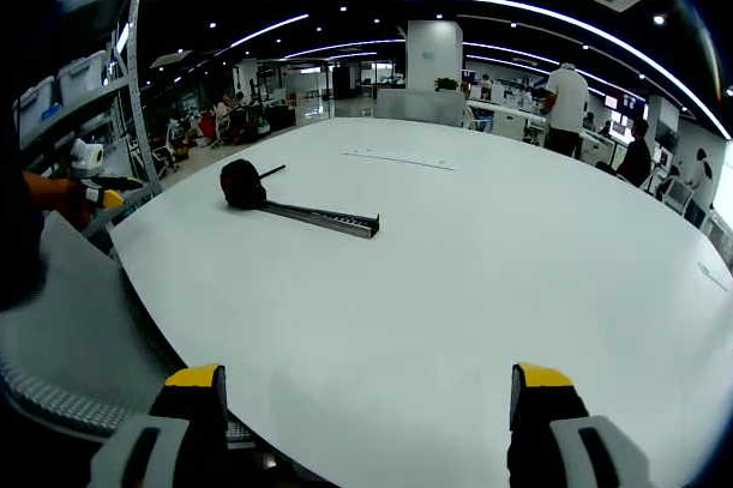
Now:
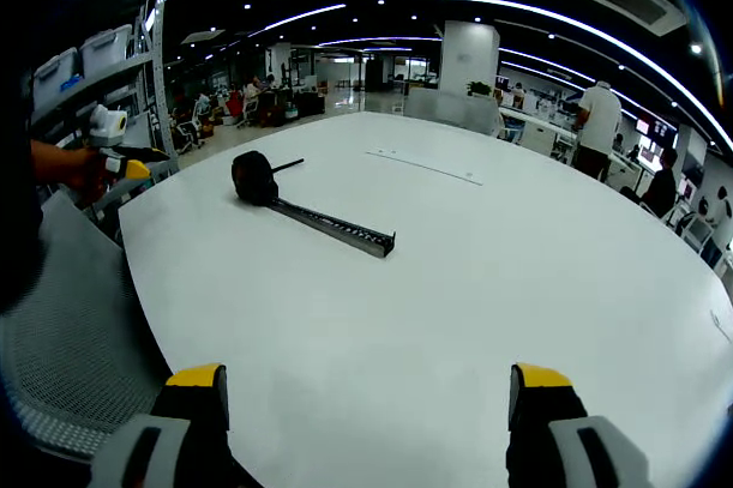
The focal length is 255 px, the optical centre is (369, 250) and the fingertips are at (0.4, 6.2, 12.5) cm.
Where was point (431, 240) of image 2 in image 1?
[413, 220]
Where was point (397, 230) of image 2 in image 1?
[381, 213]
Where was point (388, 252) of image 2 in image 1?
[375, 233]
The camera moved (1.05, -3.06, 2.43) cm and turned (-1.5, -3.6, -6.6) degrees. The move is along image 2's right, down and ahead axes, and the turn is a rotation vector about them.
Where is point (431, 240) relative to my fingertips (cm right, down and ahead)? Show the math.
Match in image 1: (413, 220)
Lens distortion: small
Corrected for the turn = (413, 220) rotated by (1.5, 3.6, 6.6) degrees = (433, 219)
Parallax in y = 219 − 240 = -21 px
Pixels from centre = 219 − 250 = -31 px
Depth = (focal length × move down − pixels from centre × move ahead) / parallax = (255 × (-3.06) − (-31) × 2.43) / (-21) = (-780.3 − (-75.33)) / (-21) = -704.97 / (-21) = 33.6 cm
Right of the camera ≈ 8.4 cm
Down from the camera ≈ -1.4 cm
Offset = (right, down, depth) − fingertips = (8.4, -1.4, 33.6) − (0.4, 6.2, 12.5) = (8.0, -7.6, 21.1) cm
Between the fingers? no
